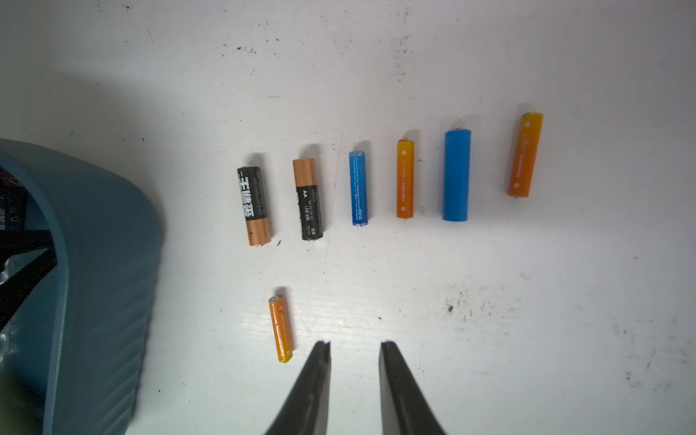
Operator: Give the horizontal offset in the image from the fingertips to the thin orange battery @ 276,302. [cm]
Robot: left: 5.1 cm
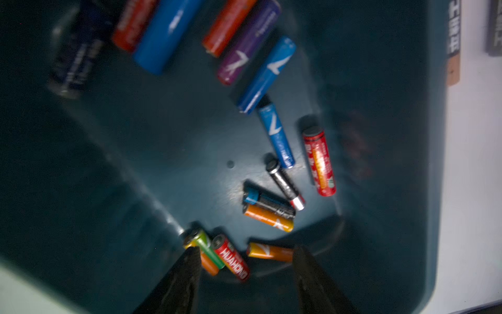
Operator: Give the horizontal offset in the image from the fingertips to the green battery @ 197,236. [cm]
Robot: left: 4.2 cm
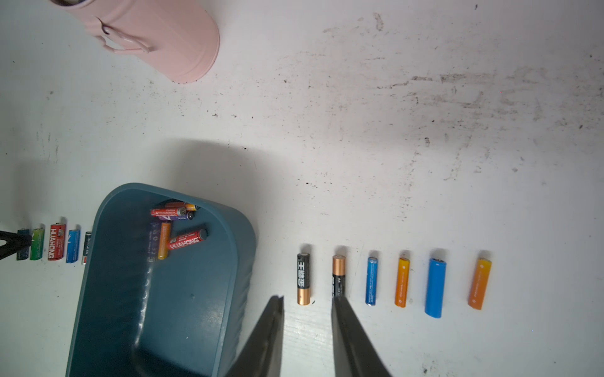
Operator: Give the horizontal offset in the image from the fingertips to the small orange battery @ 166,224. [cm]
Robot: left: 16.9 cm
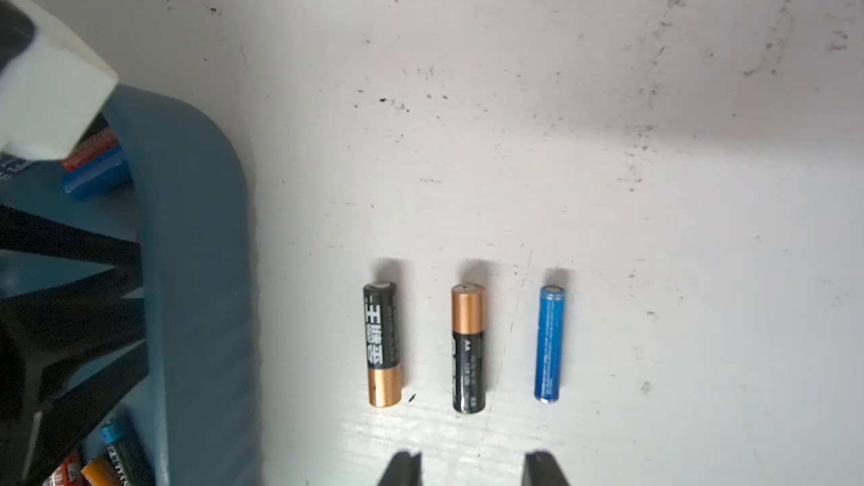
Operator: Give the horizontal offset in the image from the fingertips to the blue battery @ 552,295. [cm]
Robot: right: 3.4 cm
